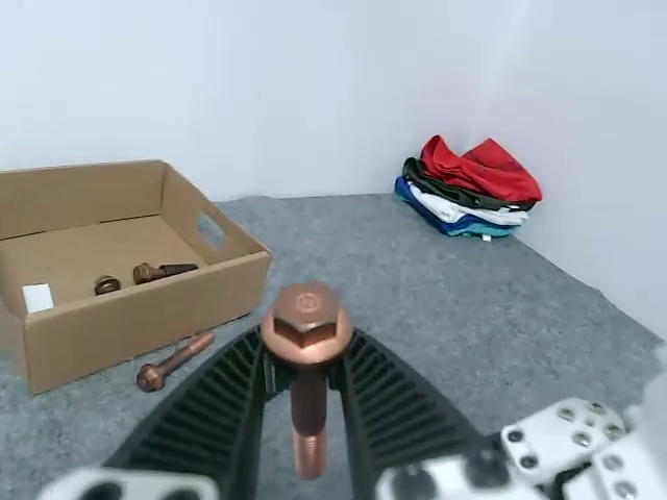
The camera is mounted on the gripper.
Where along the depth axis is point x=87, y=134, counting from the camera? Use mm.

470 millimetres

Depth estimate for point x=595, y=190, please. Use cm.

66.4 centimetres

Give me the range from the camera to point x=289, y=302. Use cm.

11.7 centimetres

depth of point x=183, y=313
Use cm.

36.7 centimetres

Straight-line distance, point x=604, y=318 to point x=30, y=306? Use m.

0.653 metres

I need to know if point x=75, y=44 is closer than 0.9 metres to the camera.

yes

